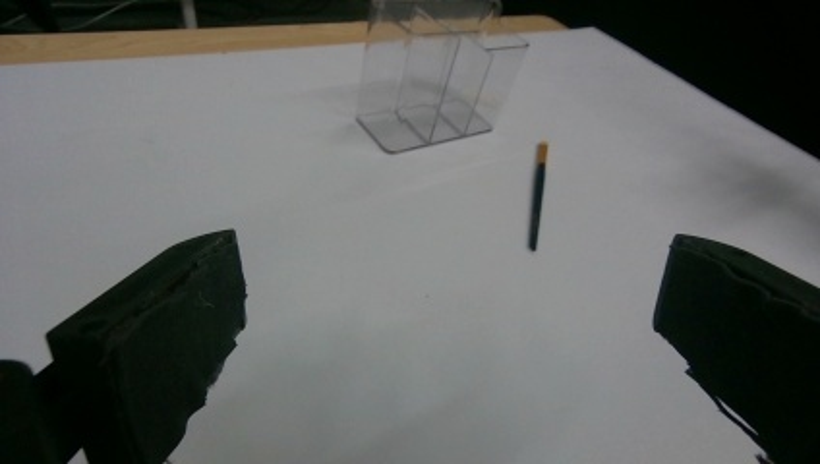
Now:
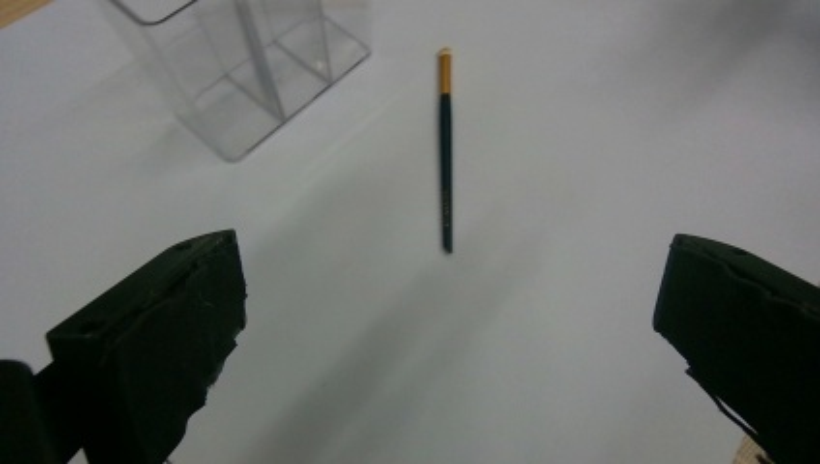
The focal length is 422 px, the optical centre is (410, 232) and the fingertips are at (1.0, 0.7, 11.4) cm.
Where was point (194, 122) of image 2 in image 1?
[367, 126]
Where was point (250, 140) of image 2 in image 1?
[403, 146]
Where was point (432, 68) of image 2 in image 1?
[533, 149]
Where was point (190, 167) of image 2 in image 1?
[356, 149]
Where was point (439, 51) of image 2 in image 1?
[540, 142]
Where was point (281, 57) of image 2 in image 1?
[434, 114]
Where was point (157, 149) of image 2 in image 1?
[335, 134]
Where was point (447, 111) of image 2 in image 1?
[542, 173]
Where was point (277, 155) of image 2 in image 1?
[416, 163]
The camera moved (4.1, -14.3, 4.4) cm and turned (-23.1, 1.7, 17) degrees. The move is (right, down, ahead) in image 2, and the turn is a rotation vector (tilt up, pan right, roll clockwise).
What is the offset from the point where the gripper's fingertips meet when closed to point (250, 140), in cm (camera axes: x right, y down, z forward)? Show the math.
In image 1: (403, 146)
Lens distortion: small
Corrected for the turn = (403, 146) rotated by (23.1, -1.7, -17) degrees = (330, -47)
Shift in y = -47 - 140 = -187 px
Pixels from centre = -47 - 232 = -279 px
Depth = (focal length * move down - pixels from centre * move ahead) / shift = (422 * (-14.3) - (-279) * 4.4) / (-187) = (-6034.6 - (-1227.6)) / (-187) = -4807 / (-187) = 25.7 cm
Right of the camera = (x - centre x) * depth / focal length = (250 - 410) * 25.7 / 422 = -9.7 cm
Down from the camera = (y - centre y) * depth / focal length = (140 - 232) * 25.7 / 422 = -5.6 cm
Offset = (right, down, depth) - fingertips = (-9.7, -5.6, 25.7) - (1.0, 0.7, 11.4) = (-10.7, -6.3, 14.3) cm
Would the fingertips close on that exact spot? no
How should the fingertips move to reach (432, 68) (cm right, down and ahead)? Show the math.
In image 1: (533, 149)
Lens distortion: small
Corrected for the turn = (533, 149) rotated by (23.1, -1.7, -17) degrees = (479, -91)
Shift in y = -91 - 68 = -159 px
Pixels from centre = -91 - 232 = -323 px
Depth = (focal length * move down - pixels from centre * move ahead) / shift = (422 * (-14.3) - (-323) * 4.4) / (-159) = (-6034.6 - (-1421.2)) / (-159) = -4613.4 / (-159) = 29.0 cm
Right of the camera = (x - centre x) * depth / focal length = (432 - 410) * 29.0 / 422 = 1.5 cm
Down from the camera = (y - centre y) * depth / focal length = (68 - 232) * 29.0 / 422 = -11.3 cm
Offset = (right, down, depth) - fingertips = (1.5, -11.3, 29.0) - (1.0, 0.7, 11.4) = (0.5, -12.0, 17.6) cm
Would the fingertips close on that exact spot? no
